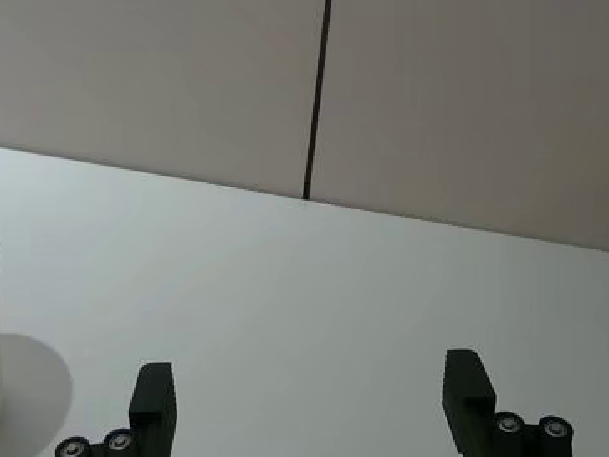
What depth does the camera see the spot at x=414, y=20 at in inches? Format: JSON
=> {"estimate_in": 15.6}
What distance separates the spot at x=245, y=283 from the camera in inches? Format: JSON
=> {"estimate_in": 16.6}
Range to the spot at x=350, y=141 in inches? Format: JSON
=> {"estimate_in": 18.0}
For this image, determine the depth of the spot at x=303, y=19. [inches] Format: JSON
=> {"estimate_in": 16.1}
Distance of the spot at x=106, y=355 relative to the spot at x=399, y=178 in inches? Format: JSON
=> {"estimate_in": 9.0}
